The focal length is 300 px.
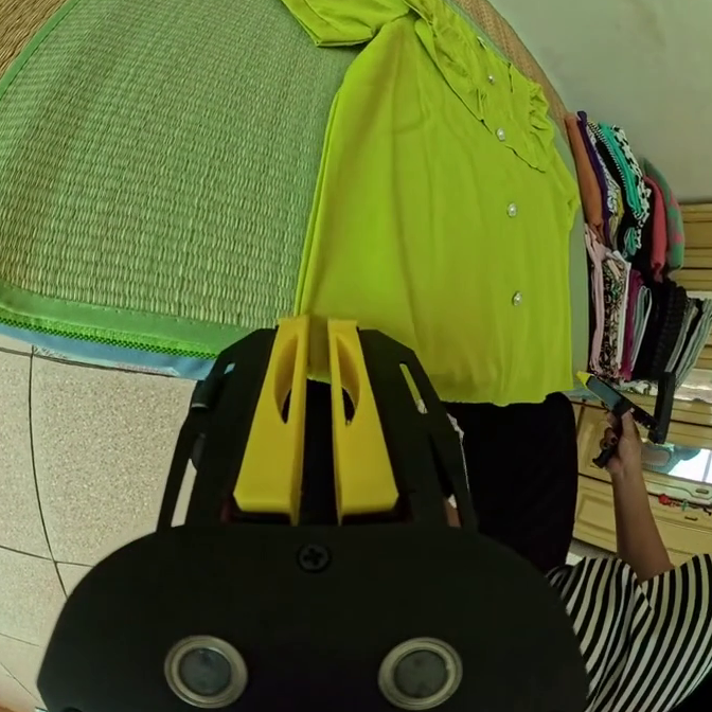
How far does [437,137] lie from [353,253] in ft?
0.923

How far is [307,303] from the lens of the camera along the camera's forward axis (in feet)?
0.847

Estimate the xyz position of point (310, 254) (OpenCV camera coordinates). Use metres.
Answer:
(-0.040, -0.092, 0.258)

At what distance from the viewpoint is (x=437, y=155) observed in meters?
0.379

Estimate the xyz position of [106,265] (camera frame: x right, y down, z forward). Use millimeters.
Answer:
(-186, -66, 166)

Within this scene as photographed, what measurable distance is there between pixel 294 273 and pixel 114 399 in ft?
2.845

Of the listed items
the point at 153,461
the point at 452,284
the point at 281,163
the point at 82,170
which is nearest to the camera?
the point at 82,170

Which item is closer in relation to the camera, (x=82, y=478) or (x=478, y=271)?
(x=478, y=271)

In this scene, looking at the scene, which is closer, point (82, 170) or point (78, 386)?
point (82, 170)

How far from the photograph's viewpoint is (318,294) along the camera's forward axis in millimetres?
268

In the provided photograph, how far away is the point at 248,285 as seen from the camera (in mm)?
237

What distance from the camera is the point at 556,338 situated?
2.340 ft

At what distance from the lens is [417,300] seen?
36.3 cm

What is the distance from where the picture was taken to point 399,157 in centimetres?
33.1

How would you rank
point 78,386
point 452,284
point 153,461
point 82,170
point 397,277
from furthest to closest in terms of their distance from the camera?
point 153,461 > point 78,386 > point 452,284 > point 397,277 > point 82,170

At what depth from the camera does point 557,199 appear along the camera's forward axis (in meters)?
0.697

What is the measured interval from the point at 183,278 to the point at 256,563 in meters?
0.221

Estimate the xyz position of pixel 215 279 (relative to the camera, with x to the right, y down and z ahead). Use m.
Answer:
(-0.114, -0.062, 0.220)

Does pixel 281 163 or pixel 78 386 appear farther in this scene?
pixel 78 386

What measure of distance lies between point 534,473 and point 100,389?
1249 mm

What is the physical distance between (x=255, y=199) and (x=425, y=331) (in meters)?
0.254

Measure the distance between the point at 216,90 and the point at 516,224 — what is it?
1.931ft

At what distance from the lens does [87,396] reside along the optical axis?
2.229ft
